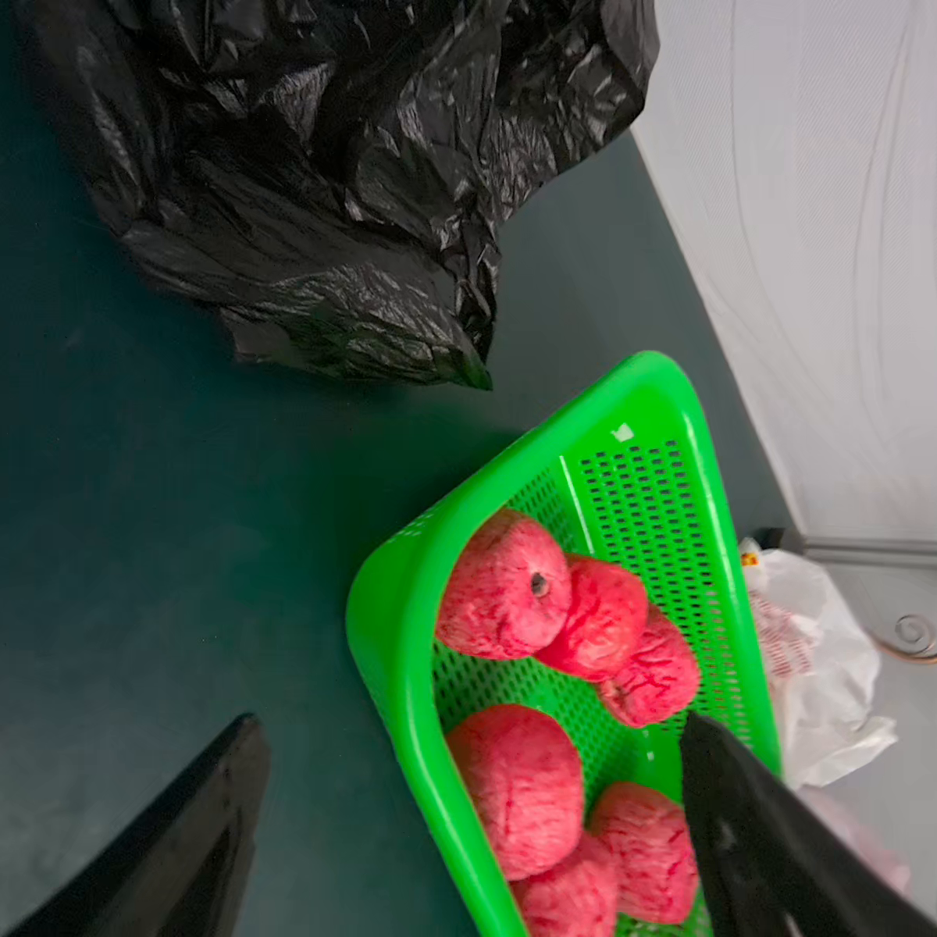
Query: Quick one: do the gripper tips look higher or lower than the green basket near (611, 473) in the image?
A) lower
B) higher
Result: A)
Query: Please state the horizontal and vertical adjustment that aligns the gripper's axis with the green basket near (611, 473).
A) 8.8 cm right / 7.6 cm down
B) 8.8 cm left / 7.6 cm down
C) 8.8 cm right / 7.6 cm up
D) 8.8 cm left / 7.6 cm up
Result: A)
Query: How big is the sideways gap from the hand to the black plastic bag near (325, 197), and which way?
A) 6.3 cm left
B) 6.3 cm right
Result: A)
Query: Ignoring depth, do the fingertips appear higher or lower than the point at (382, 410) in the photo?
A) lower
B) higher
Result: A)
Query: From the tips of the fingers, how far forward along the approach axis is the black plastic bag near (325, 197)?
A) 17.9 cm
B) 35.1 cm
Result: A)
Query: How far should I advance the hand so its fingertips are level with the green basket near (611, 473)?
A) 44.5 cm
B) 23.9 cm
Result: B)
